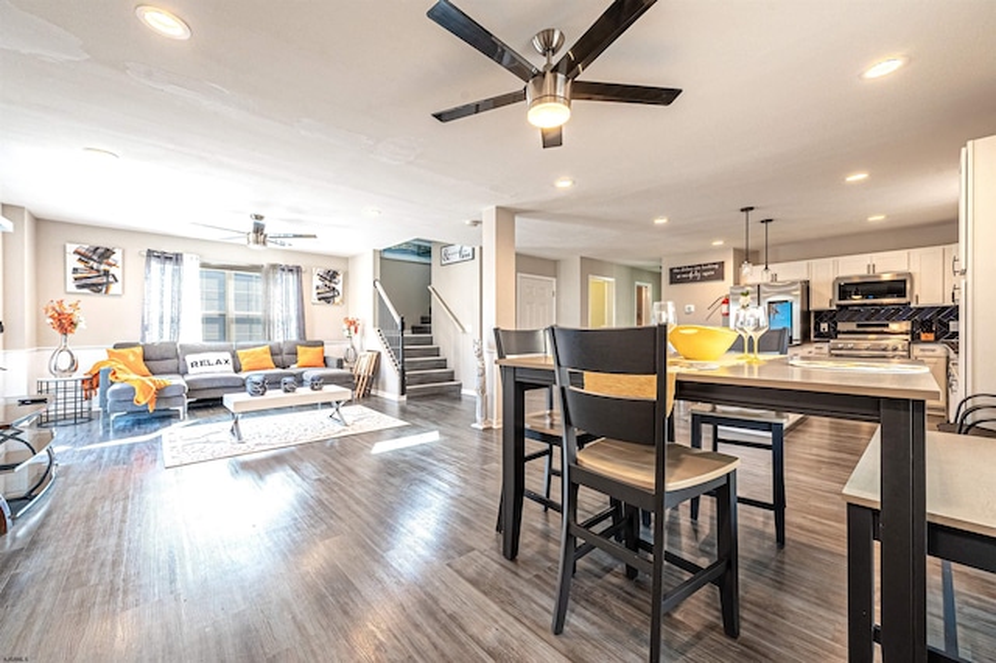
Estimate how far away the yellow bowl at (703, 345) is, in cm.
175.3
